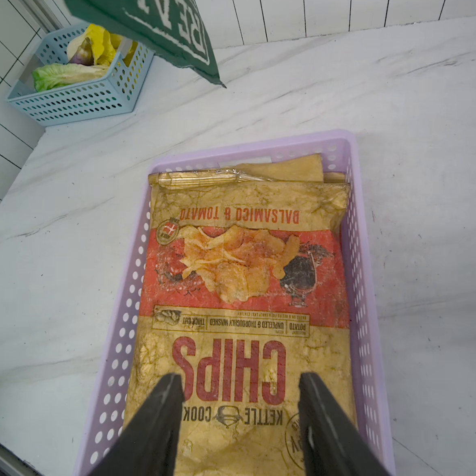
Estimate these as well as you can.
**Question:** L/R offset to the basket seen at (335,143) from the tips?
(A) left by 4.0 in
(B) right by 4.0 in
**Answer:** B

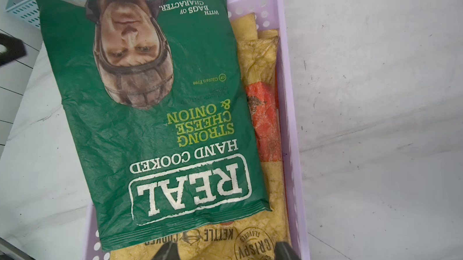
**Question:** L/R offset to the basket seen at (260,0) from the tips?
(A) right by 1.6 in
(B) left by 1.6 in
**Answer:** A

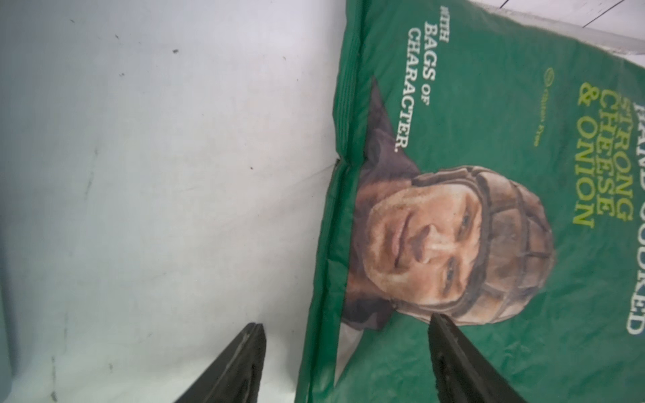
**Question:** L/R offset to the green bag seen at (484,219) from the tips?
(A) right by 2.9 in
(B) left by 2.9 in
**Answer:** A

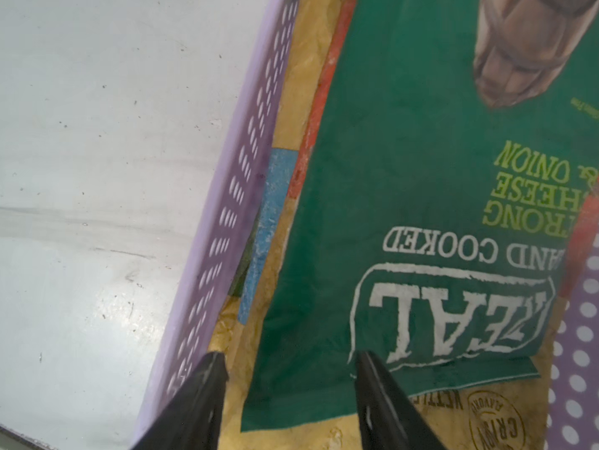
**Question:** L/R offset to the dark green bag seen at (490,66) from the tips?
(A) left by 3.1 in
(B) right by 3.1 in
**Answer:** B

